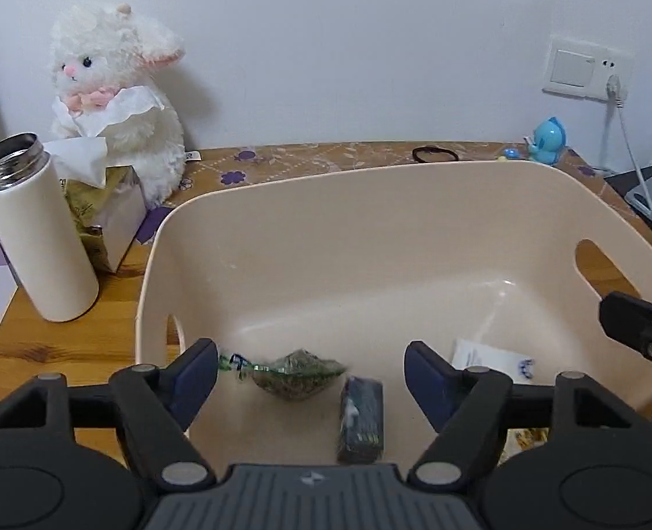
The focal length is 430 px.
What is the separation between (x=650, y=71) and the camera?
527 millimetres

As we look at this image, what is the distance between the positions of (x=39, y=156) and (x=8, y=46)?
12.98 inches

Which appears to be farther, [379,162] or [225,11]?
[379,162]

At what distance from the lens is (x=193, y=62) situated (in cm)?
47.4

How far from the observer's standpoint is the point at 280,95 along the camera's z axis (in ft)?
1.709

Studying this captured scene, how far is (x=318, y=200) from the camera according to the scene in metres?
0.285

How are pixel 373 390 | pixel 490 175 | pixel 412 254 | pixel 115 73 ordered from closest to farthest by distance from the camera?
1. pixel 373 390
2. pixel 490 175
3. pixel 412 254
4. pixel 115 73

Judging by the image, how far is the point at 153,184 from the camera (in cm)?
43.6

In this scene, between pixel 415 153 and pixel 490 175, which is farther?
pixel 415 153

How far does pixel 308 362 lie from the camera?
27.1 centimetres

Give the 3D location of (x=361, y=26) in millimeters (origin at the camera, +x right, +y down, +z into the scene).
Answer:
(46, -289, 471)

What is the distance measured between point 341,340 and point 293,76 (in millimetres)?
349

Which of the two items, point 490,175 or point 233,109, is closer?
point 490,175

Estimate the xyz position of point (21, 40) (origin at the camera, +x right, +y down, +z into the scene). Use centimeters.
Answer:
(-39.4, -28.7, 39.9)

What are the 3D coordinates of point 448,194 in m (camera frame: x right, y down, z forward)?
(0.090, -0.051, 0.306)

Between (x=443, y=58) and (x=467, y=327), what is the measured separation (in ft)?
1.205

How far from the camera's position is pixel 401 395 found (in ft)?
0.940

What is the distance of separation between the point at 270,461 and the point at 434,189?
0.705 ft

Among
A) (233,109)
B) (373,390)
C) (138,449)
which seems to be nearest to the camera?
(138,449)

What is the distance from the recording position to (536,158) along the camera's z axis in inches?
21.29

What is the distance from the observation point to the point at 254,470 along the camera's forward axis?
0.062 metres

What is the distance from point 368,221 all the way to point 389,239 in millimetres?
26

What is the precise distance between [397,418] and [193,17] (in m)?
0.473
